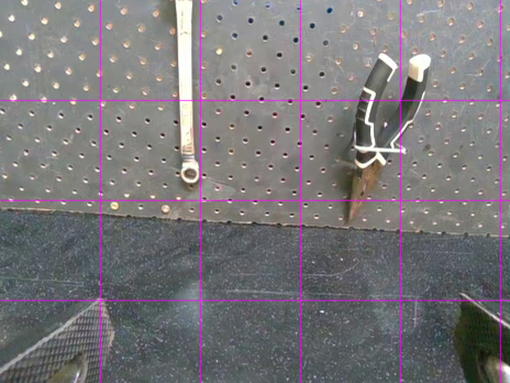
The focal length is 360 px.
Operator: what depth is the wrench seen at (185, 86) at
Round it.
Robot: 31 centimeters
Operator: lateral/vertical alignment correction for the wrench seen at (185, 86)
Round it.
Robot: Left by 9 centimeters and up by 1 centimeter
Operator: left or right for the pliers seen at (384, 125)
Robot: Right
